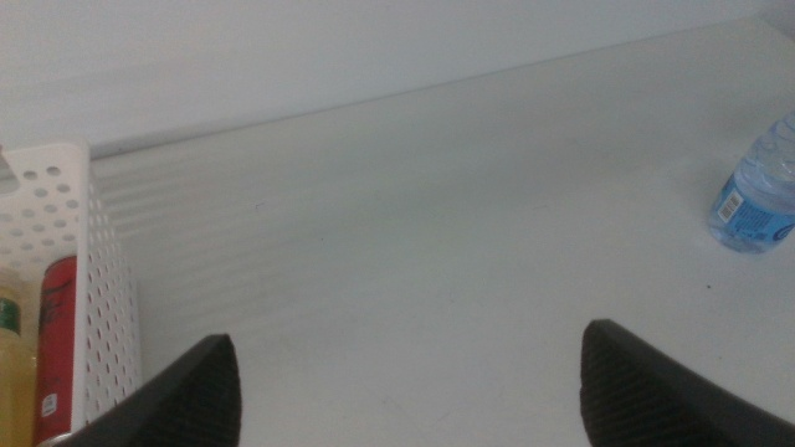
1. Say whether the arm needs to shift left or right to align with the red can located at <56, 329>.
Left.
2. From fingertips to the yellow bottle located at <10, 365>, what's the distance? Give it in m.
0.353m.
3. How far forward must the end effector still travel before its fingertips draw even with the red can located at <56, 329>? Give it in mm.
238mm.
